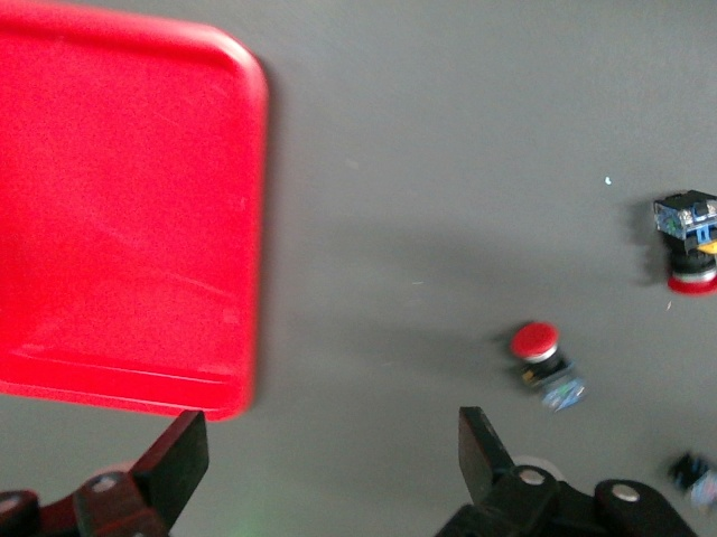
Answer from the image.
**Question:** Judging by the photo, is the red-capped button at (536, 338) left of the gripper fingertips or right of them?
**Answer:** right

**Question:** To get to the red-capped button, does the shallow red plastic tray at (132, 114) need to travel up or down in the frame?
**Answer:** down

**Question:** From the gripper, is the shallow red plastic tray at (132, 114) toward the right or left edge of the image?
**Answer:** left

